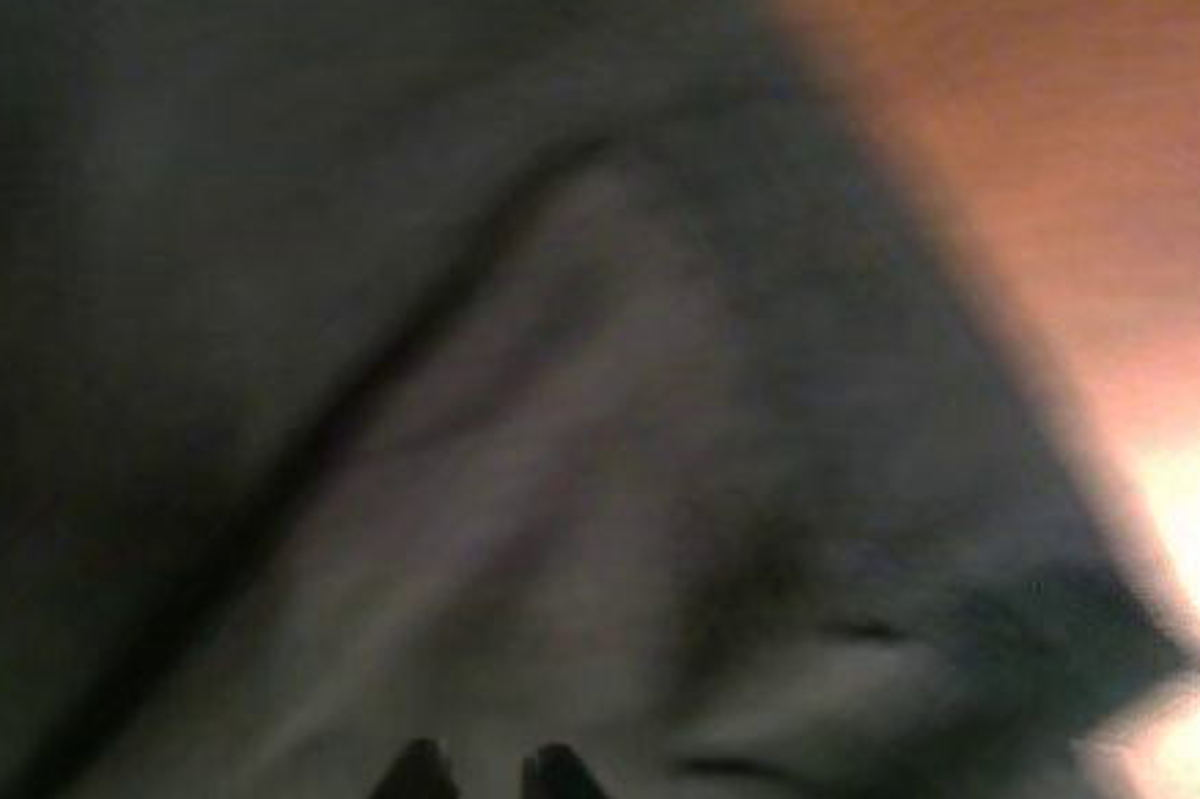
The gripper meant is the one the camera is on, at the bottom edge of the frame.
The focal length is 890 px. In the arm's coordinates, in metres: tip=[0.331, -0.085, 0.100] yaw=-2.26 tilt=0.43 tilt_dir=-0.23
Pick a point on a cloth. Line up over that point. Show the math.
Cloth: at (308, 366)
Going straight down, the gripper lands at: (584, 594)
Offset right in the picture ≈ -0.065 m
Offset up in the picture ≈ 0.051 m
Picture right, in the arm's axes = (cos(yaw), sin(yaw)) = (cos(-2.26), sin(-2.26)) = (-0.636, -0.772)
Picture up, in the arm's axes = (-sin(yaw), cos(yaw)) = (0.772, -0.636)
Move = offset right × picture right + offset up × picture up = -0.065 × (-0.636, -0.772) + 0.051 × (0.772, -0.636) = (0.081, 0.018) m
New position = tip + move = (0.331, -0.085) + (0.081, 0.018) = (0.412, -0.067) m
Length of the move = √(0.081² + 0.018²) = 0.083 m
Lined up before the move (within 0.02 m)? 0.083 ≥ 0.02, so no
